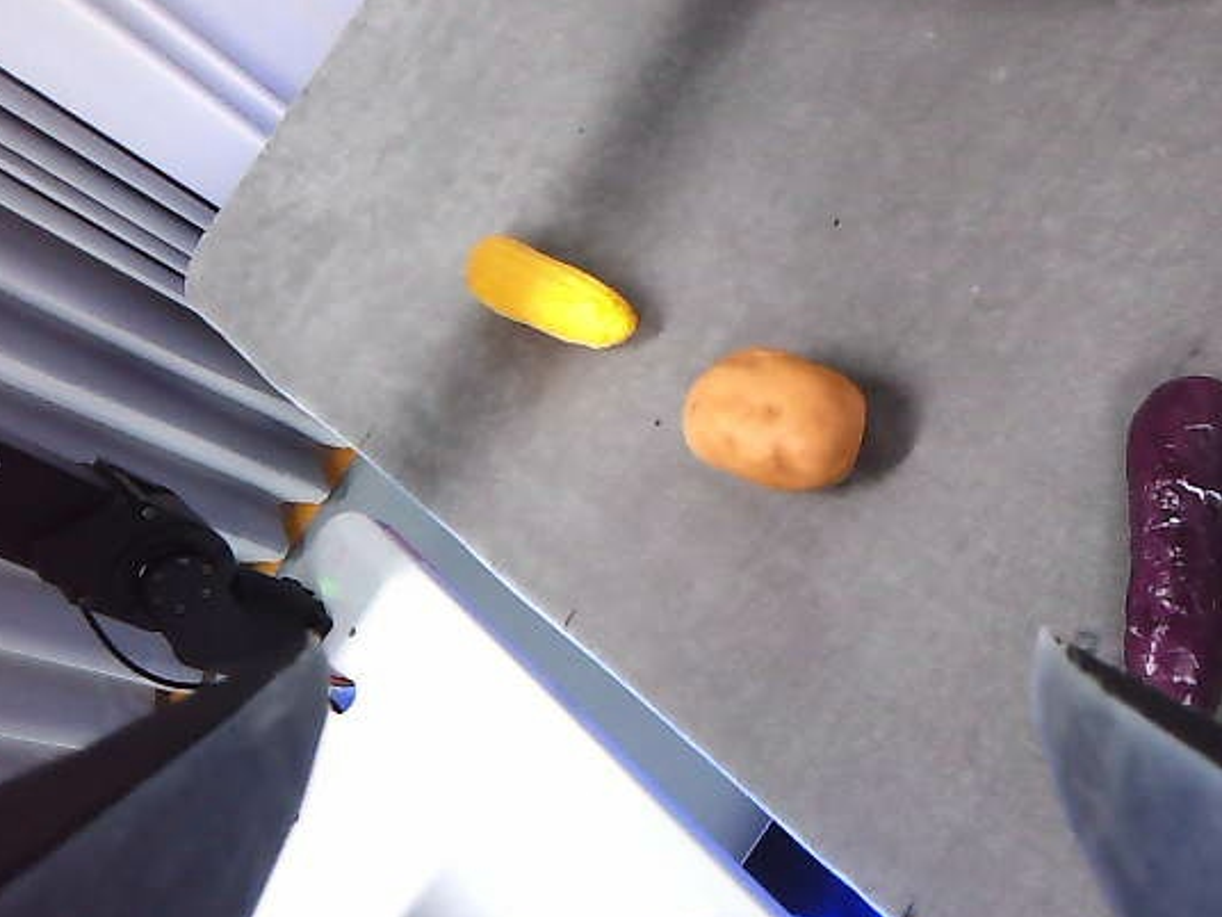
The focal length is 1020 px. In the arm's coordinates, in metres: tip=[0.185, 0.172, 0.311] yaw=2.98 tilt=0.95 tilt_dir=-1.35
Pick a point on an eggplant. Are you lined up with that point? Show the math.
Eggplant: pixel (1191, 434)
Spot straight below the gripper: (1073, 892)
Error right in the picture: about 0.073 m
Error up in the picture: about 0.146 m
Picture right, in the arm's axes = (cos(yaw), sin(yaw)) = (cos(2.98), sin(2.98)) = (-0.987, 0.161)
Picture up, in the arm's axes = (-sin(yaw), cos(yaw)) = (-0.161, -0.987)
Move = error right * picture right + error up * picture up = 0.073 * (-0.987, 0.161) + 0.146 * (-0.161, -0.987) = (-0.096, -0.132) m
New position = tip + move = (0.185, 0.172) + (-0.096, -0.132) = (0.089, 0.040) m
Distance to move = sqrt((-0.096)^2 + (-0.132)^2) = 0.163 m
Lined up (within 0.02 m)? 0.163 >= 0.02, so no
